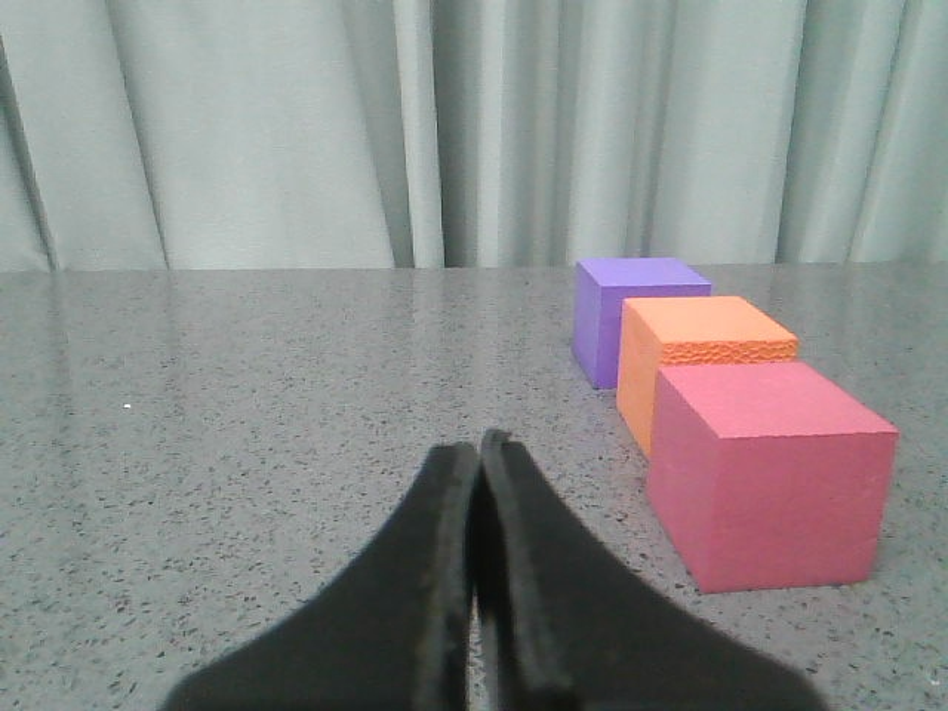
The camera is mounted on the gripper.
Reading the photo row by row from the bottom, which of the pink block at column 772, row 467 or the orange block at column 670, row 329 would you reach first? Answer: the pink block
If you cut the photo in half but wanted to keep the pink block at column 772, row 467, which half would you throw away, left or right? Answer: left
